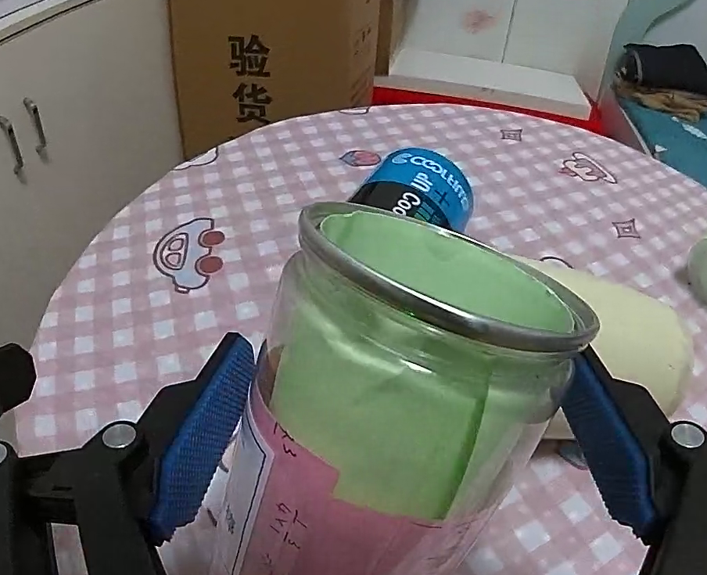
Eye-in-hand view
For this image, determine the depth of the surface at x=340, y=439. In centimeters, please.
Around 8.7 cm.
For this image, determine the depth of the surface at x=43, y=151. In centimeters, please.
Around 73.1 cm.
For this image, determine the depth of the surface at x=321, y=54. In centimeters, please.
Around 94.5 cm.
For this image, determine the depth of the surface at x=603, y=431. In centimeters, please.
Around 8.2 cm.
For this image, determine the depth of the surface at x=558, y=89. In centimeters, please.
Around 134.1 cm.
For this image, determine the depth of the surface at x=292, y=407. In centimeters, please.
Around 9.2 cm.
